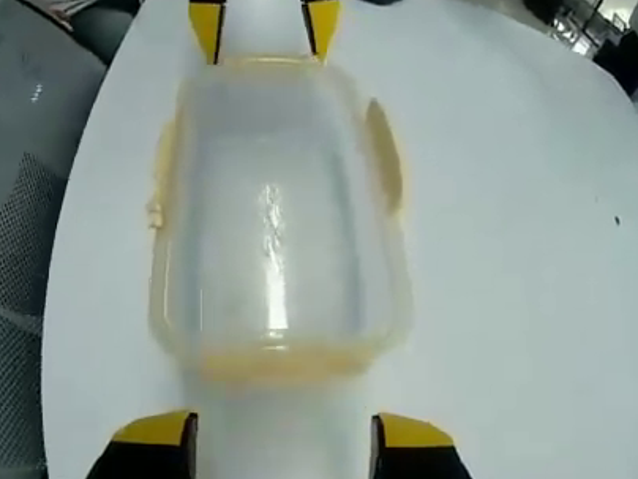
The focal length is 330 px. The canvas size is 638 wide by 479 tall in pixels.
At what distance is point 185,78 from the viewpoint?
0.271 metres

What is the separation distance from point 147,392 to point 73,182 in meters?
0.172

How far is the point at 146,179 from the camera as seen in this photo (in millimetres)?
218

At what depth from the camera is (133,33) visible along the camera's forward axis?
30.1 cm

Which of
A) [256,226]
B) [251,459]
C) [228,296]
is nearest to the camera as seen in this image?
[251,459]

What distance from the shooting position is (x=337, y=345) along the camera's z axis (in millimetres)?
190

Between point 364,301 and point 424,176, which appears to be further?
point 424,176

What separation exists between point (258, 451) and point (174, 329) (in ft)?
0.286

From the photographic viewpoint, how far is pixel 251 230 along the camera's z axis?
21.4 centimetres

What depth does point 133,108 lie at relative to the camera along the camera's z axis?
0.810 ft

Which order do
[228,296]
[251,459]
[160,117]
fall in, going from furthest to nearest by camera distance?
1. [160,117]
2. [228,296]
3. [251,459]

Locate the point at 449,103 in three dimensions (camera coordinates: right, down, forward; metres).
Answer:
(0.140, -0.142, 0.311)

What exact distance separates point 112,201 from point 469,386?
11.09 inches

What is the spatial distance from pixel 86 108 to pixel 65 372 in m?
0.258

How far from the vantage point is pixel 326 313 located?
19.9 centimetres

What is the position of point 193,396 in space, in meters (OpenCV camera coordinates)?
(-0.069, 0.089, 0.164)

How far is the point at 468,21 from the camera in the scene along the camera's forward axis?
1.459ft

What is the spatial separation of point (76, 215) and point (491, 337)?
0.315 m

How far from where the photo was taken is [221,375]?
0.567ft

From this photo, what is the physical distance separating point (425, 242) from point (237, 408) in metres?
0.166

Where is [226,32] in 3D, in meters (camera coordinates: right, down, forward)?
(-0.097, -0.236, 0.313)

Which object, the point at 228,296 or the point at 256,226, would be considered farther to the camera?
the point at 256,226
